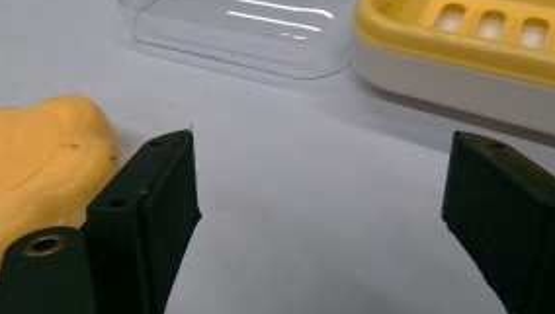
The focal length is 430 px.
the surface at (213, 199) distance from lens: 15.6 centimetres
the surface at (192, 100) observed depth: 19.1 centimetres
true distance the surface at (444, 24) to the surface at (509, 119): 6.4 centimetres
